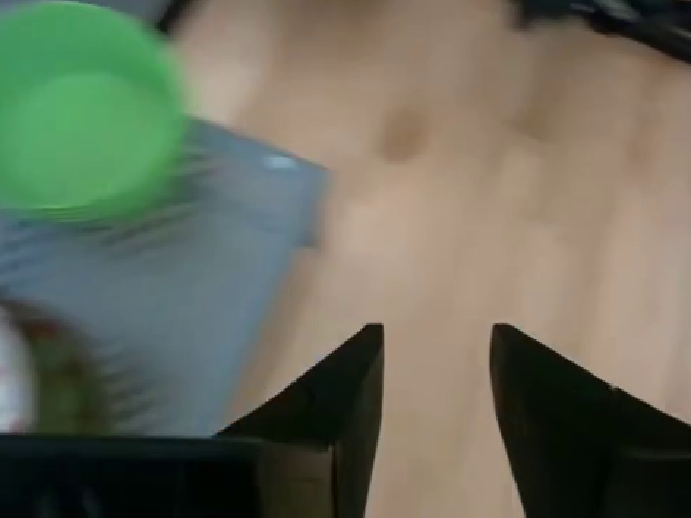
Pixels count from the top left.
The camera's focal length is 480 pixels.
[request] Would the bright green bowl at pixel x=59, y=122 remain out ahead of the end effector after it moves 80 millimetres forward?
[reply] Yes
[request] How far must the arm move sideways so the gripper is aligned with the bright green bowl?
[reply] The TCP must translate sideways to align with the bright green bowl, by 199 millimetres left.
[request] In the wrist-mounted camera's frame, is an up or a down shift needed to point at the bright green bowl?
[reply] For pointing at the bright green bowl, the required shift in the wrist image is up.
